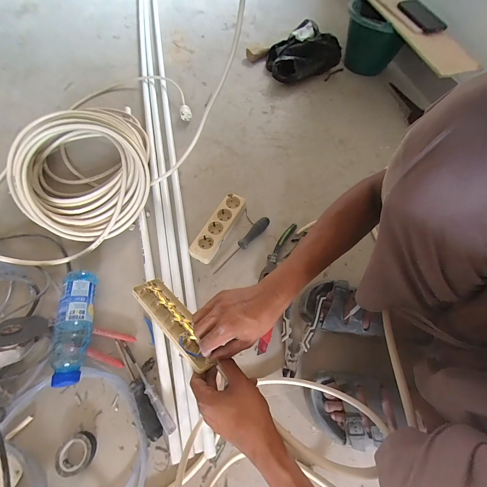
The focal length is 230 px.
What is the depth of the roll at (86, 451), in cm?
40.2
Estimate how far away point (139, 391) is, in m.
0.43
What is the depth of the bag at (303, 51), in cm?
91.8
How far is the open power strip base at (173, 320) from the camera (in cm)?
40.1
